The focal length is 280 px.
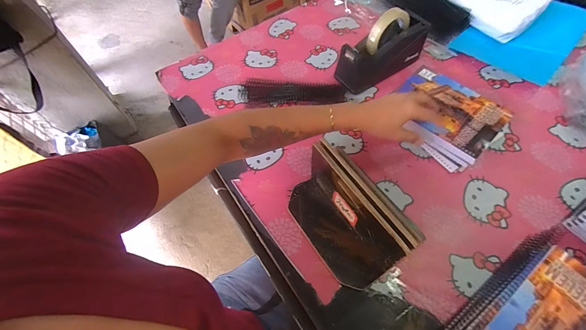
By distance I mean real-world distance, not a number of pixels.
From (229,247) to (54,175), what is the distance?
1250 mm

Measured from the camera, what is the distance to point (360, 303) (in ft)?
1.364

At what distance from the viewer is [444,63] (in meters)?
0.677

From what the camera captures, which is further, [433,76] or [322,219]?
[433,76]

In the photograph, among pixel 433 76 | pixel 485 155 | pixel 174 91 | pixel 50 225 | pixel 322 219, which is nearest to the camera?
pixel 50 225

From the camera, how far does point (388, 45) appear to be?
0.595 metres

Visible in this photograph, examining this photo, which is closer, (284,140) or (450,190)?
(284,140)

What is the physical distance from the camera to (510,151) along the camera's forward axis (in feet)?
1.756

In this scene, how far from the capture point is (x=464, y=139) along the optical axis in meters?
0.504

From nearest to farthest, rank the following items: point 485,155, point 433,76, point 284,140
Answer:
point 284,140 < point 485,155 < point 433,76

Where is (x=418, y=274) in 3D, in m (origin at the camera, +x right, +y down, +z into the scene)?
(0.193, 0.168, 0.430)

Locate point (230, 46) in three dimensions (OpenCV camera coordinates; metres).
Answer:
(-0.163, -0.308, 0.732)

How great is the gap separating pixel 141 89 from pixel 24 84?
1044 mm

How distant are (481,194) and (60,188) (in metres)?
0.582

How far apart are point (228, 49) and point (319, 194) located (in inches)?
18.51

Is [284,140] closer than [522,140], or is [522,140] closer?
[284,140]

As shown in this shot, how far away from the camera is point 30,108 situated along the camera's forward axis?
1.244 meters

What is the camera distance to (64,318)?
0.176 meters

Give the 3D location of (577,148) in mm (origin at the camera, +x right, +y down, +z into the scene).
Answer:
(540, -31, 533)

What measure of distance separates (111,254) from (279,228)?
0.289 meters

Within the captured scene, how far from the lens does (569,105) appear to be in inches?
22.55

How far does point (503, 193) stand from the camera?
49.2 cm

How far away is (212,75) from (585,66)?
802 millimetres
